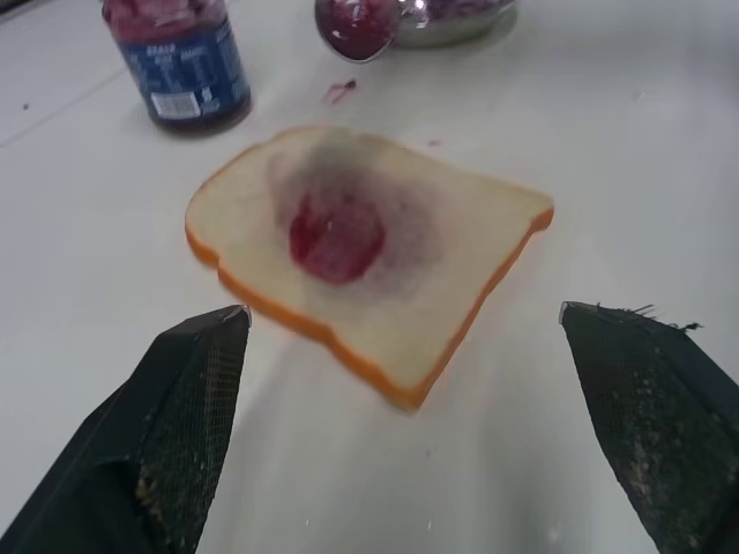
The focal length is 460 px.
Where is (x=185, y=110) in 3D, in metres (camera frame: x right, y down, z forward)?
(-0.096, -0.088, 0.239)

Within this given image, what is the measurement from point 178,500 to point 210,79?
0.726 ft

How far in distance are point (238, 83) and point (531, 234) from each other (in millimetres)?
175

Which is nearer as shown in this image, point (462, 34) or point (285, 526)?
point (285, 526)

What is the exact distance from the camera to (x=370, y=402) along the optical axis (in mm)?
155

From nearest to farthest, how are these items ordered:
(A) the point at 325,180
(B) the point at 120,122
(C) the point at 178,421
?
(C) the point at 178,421 → (A) the point at 325,180 → (B) the point at 120,122

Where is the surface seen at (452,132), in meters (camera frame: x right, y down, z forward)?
(0.045, -0.079, 0.246)

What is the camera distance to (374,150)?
21.6cm

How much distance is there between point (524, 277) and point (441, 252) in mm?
36

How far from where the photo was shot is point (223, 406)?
87 millimetres

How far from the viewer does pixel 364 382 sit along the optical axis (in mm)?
159

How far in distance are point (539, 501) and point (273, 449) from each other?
3.25 inches

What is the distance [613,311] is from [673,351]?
0.019 metres

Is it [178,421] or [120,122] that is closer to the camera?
[178,421]

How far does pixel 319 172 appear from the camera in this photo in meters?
0.206

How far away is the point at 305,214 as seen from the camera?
190mm

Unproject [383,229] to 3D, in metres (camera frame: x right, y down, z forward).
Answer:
(0.006, -0.020, 0.185)

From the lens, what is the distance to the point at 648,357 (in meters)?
0.072

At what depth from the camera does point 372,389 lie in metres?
0.158

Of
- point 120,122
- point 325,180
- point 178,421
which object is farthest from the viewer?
point 120,122

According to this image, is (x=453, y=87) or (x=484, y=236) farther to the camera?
(x=453, y=87)

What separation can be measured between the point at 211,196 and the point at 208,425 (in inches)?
5.65

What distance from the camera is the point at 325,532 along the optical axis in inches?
5.17
